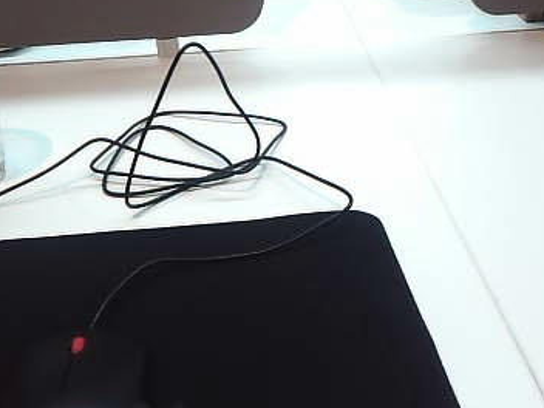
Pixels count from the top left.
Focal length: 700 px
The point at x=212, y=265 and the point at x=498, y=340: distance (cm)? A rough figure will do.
15 centimeters
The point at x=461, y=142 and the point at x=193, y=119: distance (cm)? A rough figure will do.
21 centimeters
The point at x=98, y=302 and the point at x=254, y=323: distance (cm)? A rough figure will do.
8 centimeters
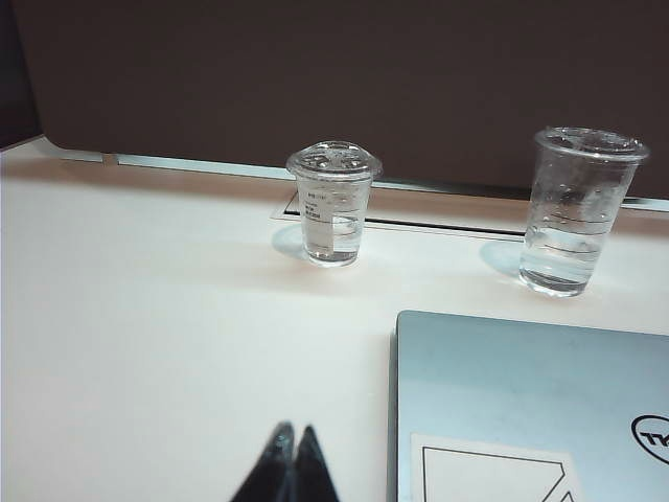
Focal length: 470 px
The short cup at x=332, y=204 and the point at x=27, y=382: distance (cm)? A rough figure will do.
28 centimeters
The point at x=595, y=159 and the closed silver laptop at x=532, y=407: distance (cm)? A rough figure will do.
22 centimeters
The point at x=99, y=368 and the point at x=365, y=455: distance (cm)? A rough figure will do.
20 centimeters
